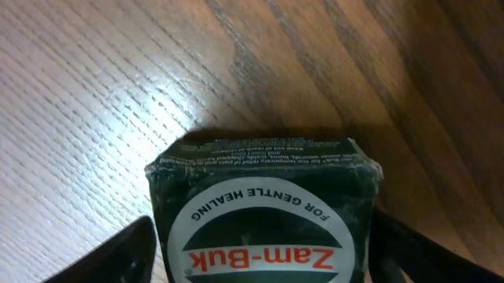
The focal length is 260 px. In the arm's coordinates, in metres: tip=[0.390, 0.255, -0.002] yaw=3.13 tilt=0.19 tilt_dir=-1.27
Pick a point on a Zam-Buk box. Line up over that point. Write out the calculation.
Zam-Buk box: at (264, 212)
Spot straight below the gripper: (249, 233)
Error right in the picture ~ 0.006 m
Error up in the picture ~ 0.020 m
Picture right, in the arm's axes = (cos(yaw), sin(yaw)) = (cos(3.13), sin(3.13)) = (-1.000, 0.012)
Picture up, in the arm's axes = (-sin(yaw), cos(yaw)) = (-0.012, -1.000)
Move = error right * picture right + error up * picture up = 0.006 * (-1.000, 0.012) + 0.020 * (-0.012, -1.000) = (-0.006, -0.020) m
Target = tip + move = (0.390, 0.255) + (-0.006, -0.020) = (0.384, 0.235) m
Distance to move = sqrt((-0.006)**2 + (-0.020)**2) = 0.021 m
Lined up before moving (within 0.02 m)? 0.021 >= 0.02, so no
